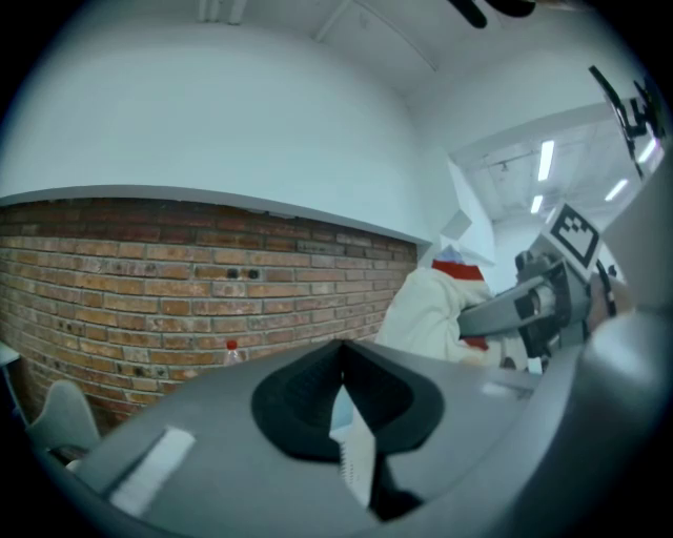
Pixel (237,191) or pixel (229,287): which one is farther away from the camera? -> Pixel (229,287).
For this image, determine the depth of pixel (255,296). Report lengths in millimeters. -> 523 mm.
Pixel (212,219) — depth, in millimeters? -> 457 mm.
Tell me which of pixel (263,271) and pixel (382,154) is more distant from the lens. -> Pixel (382,154).
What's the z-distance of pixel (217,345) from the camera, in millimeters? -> 429 mm.
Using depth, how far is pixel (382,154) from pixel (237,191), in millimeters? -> 786 mm.
